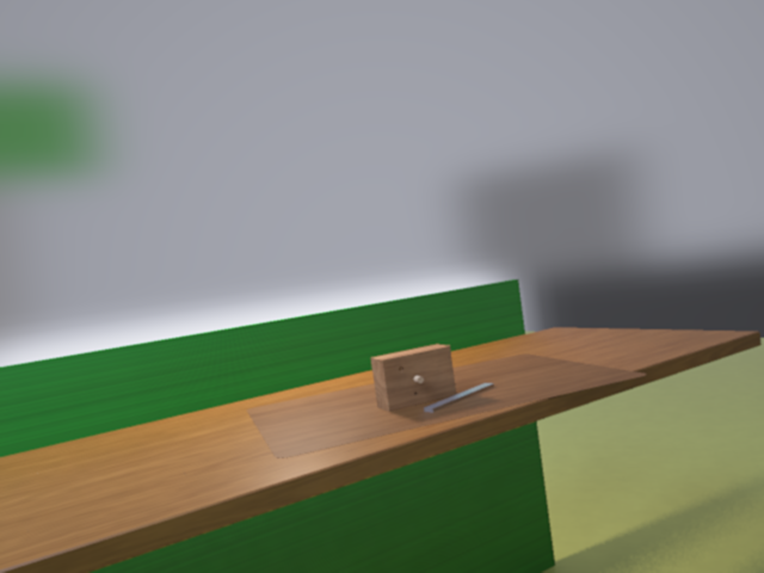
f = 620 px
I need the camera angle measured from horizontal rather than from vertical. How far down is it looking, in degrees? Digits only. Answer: 2
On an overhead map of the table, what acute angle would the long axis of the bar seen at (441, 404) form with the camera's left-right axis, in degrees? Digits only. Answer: 46
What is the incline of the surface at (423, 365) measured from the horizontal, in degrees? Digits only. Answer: 90
